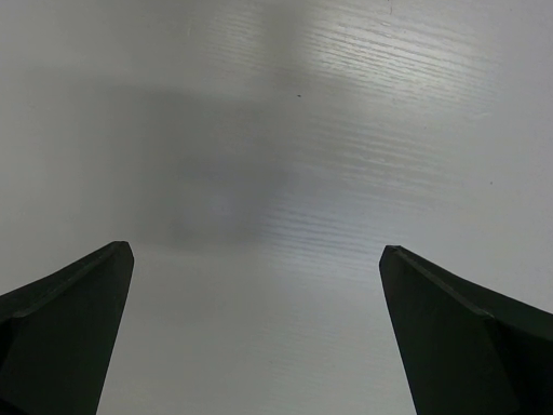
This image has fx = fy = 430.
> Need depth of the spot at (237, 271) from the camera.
10.4 inches
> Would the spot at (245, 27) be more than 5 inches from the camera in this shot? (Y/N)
Y
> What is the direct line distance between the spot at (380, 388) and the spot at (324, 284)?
3.6 inches
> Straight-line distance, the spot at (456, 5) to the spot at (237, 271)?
7.4 inches
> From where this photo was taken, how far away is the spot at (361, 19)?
8.2 inches
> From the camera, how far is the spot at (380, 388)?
11.6 inches
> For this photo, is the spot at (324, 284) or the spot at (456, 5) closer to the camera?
the spot at (456, 5)
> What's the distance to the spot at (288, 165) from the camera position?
9.4 inches
